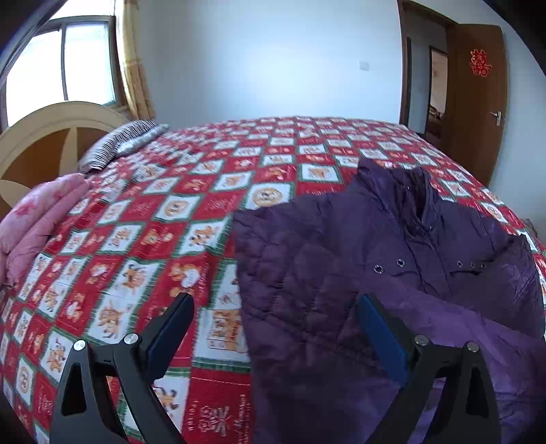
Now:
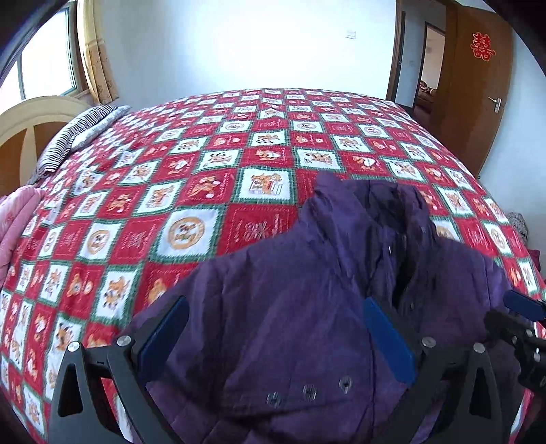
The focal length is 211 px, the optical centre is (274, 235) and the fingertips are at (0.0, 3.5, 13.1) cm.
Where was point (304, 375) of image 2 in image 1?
[373, 260]
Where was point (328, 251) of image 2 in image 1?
[373, 196]
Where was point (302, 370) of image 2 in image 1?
[372, 255]
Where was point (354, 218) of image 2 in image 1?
[386, 178]
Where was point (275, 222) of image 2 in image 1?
[331, 191]
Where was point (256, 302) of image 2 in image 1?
[336, 220]
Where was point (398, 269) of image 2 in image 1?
[416, 205]
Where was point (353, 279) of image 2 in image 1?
[390, 211]
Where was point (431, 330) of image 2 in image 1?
[447, 245]
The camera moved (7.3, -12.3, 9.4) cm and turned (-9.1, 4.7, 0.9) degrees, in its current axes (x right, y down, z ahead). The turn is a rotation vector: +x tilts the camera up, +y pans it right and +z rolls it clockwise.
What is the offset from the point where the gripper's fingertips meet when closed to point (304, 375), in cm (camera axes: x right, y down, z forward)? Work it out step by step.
Match in image 1: (373, 260)
Lens distortion: too large to triangulate
Estimated depth ≈ 13.8 cm
Right of the camera ≈ 2.3 cm
Down from the camera ≈ 11.0 cm
From the fingertips = (right, down, depth) - fingertips = (2.3, 11.0, 13.8) - (0.0, 3.5, 13.1) = (2.3, 7.5, 0.7) cm
Between the fingers? no
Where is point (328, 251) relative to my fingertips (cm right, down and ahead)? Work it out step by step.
Match in image 1: (373, 196)
Lens distortion: too large to triangulate
Estimated depth ≈ 19.8 cm
Right of the camera = (x - centre x) · depth / focal length = (328 - 274) · 19.8 / 211 = 5.1 cm
Down from the camera = (y - centre y) · depth / focal length = (251 - 235) · 19.8 / 211 = 1.5 cm
From the fingertips = (right, down, depth) - fingertips = (5.1, 1.5, 19.8) - (0.0, 3.5, 13.1) = (5.1, -2.0, 6.7) cm
Between the fingers? no
